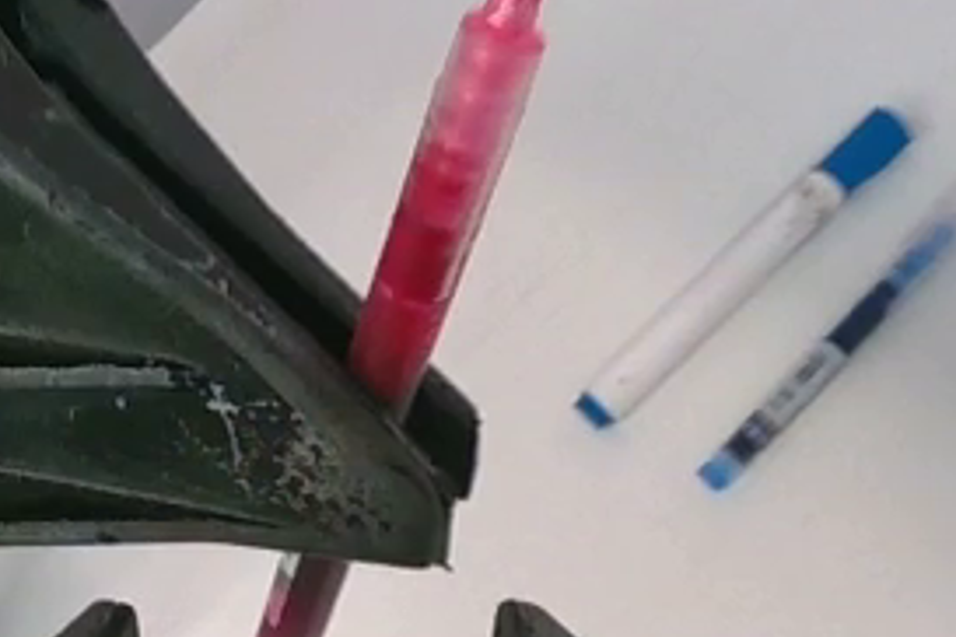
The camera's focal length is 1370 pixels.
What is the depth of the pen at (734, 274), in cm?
45.8
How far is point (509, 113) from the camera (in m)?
0.144
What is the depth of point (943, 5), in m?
0.479
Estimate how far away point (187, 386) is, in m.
0.166
